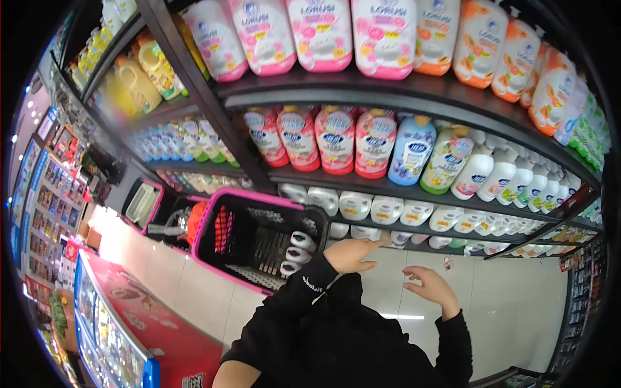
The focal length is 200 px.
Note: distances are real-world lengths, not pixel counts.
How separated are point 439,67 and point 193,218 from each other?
120.3cm

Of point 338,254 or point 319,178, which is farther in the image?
point 319,178

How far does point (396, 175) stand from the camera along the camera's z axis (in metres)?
0.538

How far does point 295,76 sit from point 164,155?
80.9 centimetres

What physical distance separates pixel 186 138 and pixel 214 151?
130 millimetres

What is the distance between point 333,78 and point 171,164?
3.138 feet

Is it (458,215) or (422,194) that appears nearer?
(422,194)

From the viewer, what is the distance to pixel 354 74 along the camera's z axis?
0.334 metres

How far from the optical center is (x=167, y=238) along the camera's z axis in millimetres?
1037

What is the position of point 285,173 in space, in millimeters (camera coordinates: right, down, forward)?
(-95, -83, 683)

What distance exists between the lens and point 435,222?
756 mm

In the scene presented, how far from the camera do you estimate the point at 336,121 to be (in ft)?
1.405

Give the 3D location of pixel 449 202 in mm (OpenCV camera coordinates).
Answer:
(470, 17, 568)

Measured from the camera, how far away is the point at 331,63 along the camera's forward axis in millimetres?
305

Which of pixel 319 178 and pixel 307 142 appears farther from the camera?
pixel 319 178

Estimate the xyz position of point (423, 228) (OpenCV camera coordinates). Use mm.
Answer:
(529, 150, 836)

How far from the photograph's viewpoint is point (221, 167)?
749 millimetres

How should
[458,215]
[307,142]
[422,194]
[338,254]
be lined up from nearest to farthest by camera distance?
[338,254]
[307,142]
[422,194]
[458,215]

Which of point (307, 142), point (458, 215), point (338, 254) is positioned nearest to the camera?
point (338, 254)

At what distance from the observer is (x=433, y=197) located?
1.902 feet

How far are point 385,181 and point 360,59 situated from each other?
1.323ft

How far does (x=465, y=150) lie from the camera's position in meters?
0.361

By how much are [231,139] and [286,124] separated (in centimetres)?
18.0
